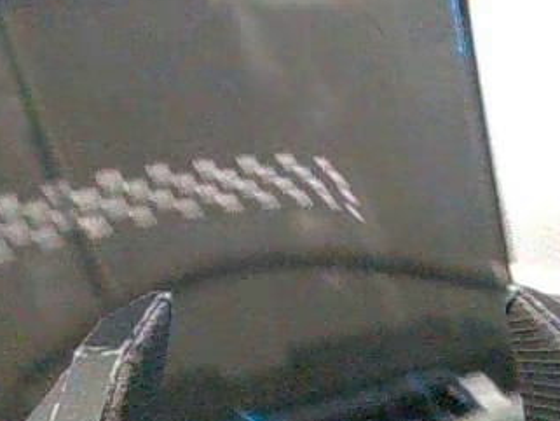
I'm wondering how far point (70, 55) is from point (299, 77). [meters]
0.115 meters.

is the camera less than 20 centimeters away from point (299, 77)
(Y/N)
N.

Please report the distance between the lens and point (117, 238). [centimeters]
34.6 centimeters.

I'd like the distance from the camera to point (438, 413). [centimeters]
36.5 centimeters.

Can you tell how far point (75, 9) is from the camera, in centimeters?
32.9 centimeters.

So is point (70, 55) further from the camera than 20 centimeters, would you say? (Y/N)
Y.

